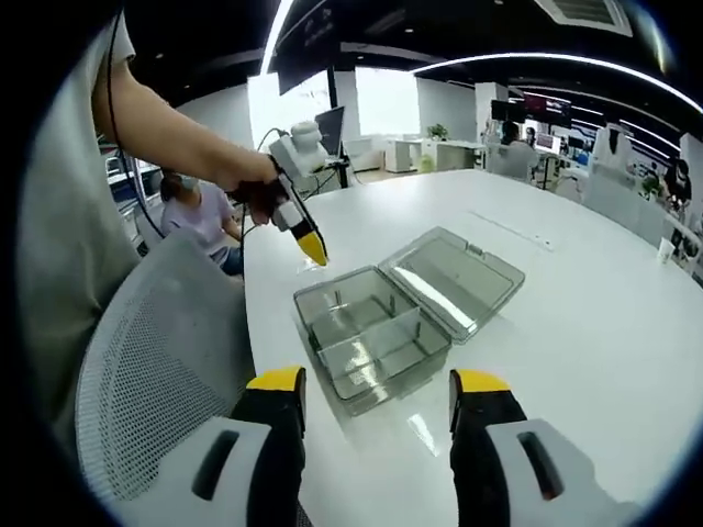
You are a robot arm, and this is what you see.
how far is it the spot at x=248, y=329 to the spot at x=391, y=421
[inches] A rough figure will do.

9 in.

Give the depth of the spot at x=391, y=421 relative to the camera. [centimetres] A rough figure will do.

18 cm.

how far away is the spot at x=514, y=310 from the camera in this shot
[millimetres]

281 mm.

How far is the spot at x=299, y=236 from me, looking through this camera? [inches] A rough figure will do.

11 in.

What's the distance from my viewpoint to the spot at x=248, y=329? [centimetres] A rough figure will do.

29 cm.

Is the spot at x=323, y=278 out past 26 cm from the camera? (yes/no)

Yes.

